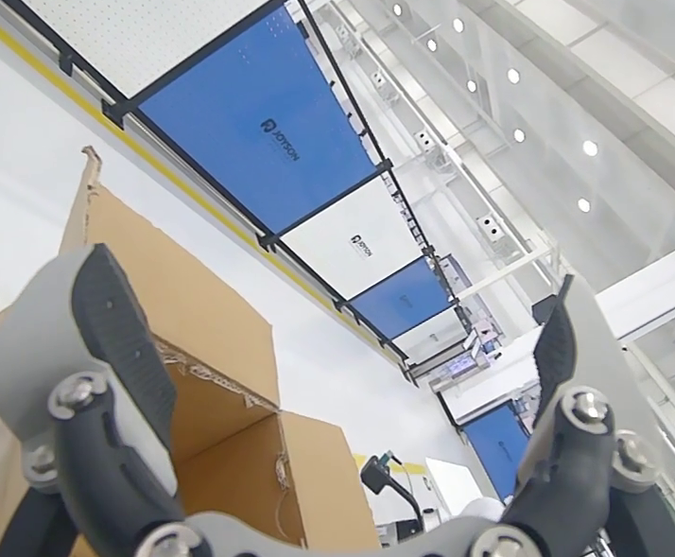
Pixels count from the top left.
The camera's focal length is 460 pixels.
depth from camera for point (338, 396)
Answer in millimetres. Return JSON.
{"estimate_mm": 3287}
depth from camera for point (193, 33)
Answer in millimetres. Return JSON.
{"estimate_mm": 2121}
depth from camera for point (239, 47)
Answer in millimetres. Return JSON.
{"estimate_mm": 2240}
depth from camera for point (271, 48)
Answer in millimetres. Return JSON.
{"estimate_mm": 2291}
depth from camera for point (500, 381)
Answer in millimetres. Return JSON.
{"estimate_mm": 6054}
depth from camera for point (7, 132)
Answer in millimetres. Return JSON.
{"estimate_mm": 1519}
